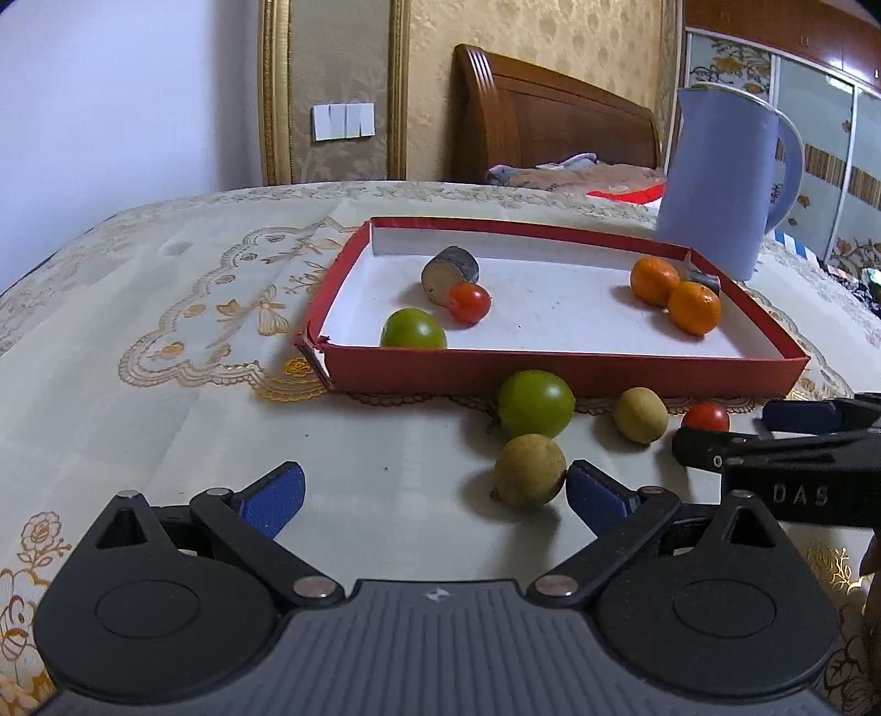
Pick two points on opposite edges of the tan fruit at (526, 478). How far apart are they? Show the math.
True span ≈ 3.0 cm
Edge pixels: (519, 510), (538, 434)
Span in pixels = √((538 − 519)² + (510 − 434)²) = 78 px
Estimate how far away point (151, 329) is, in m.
0.246
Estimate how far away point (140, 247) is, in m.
0.386
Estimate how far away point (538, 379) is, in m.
0.174
